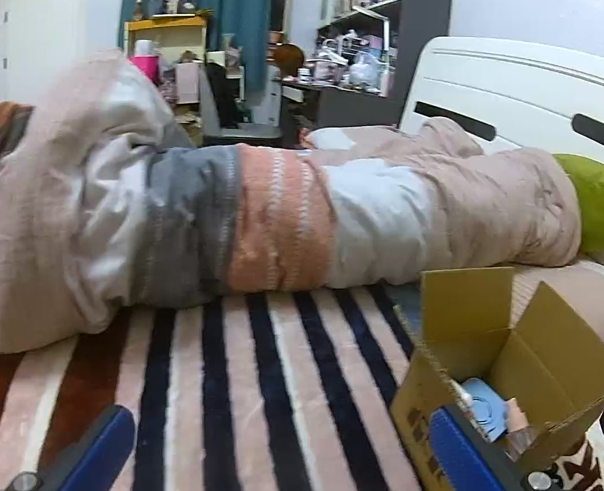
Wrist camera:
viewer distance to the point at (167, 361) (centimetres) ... 39.4
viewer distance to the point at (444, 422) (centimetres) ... 9.4
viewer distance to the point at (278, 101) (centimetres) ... 289.3
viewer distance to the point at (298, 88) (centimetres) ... 188.0
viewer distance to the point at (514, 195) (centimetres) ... 51.9
